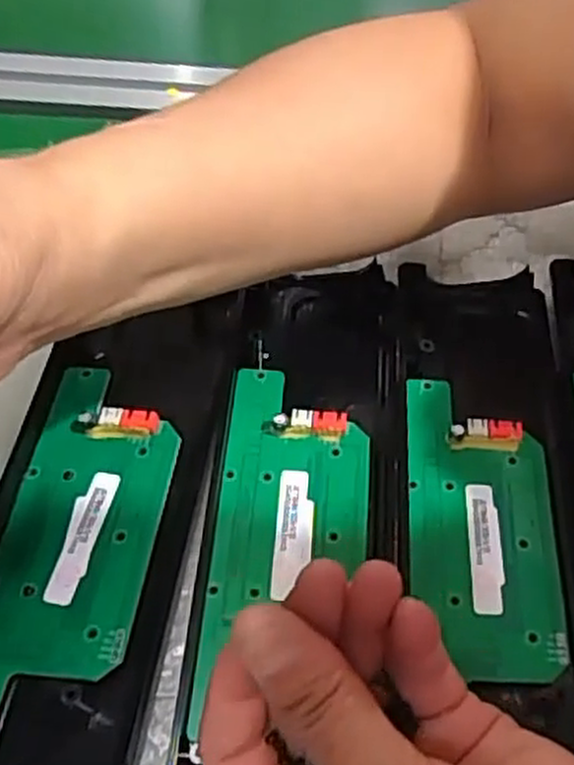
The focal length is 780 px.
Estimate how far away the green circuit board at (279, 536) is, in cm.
28.0
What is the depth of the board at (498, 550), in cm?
28.7
